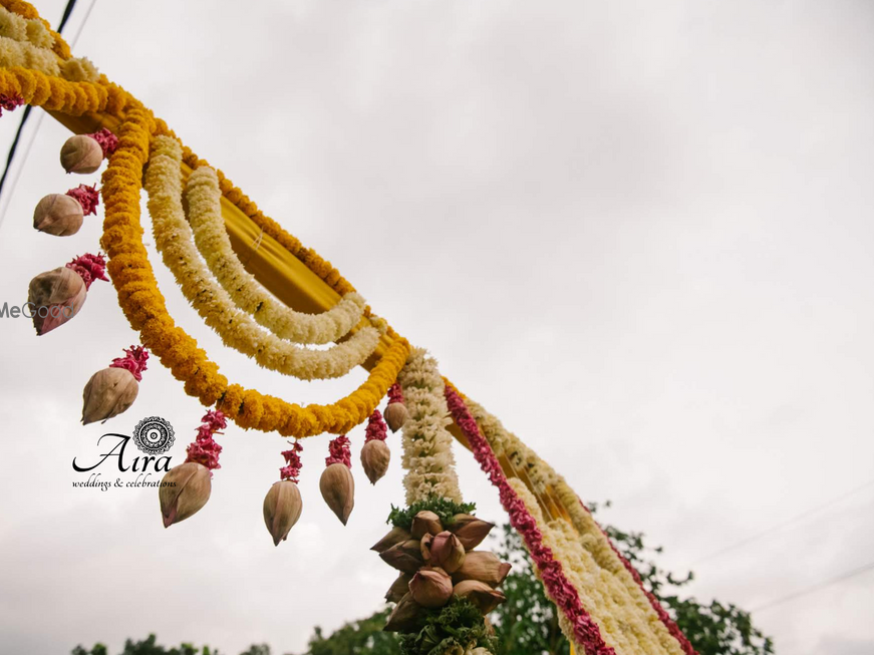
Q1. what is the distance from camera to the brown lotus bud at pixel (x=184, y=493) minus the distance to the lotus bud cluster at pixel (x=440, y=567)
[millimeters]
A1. about -103 millimetres

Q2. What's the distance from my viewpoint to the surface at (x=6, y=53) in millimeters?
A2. about 734 millimetres

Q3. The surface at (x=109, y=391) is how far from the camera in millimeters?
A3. about 608 millimetres

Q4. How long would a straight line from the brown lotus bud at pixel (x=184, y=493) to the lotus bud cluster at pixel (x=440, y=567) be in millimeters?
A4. about 328 millimetres

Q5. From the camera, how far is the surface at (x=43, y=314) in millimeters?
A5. about 623 millimetres

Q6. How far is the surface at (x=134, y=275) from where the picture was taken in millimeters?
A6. about 685 millimetres

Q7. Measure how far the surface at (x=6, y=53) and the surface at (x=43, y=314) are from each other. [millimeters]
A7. about 366 millimetres

